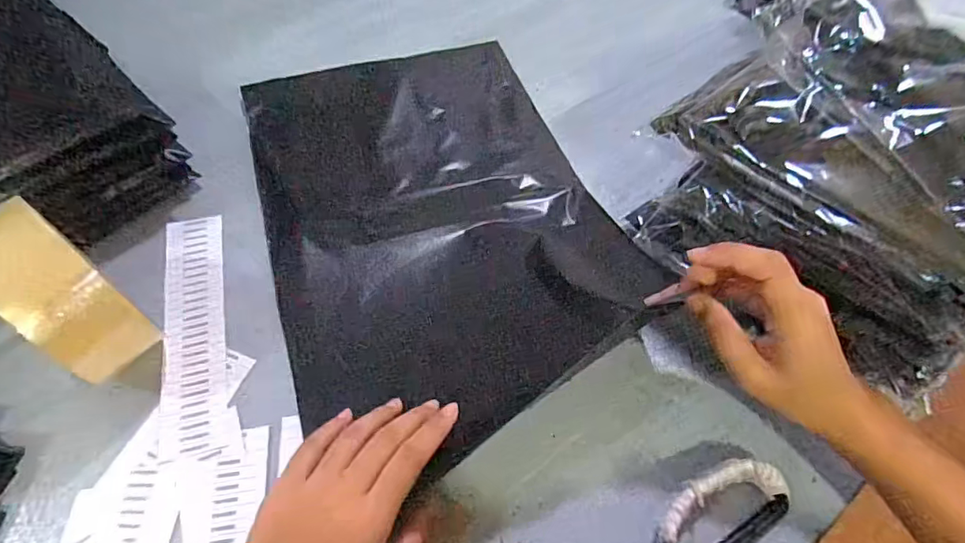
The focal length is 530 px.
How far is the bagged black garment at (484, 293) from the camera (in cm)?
45.0
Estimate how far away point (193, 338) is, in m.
0.397
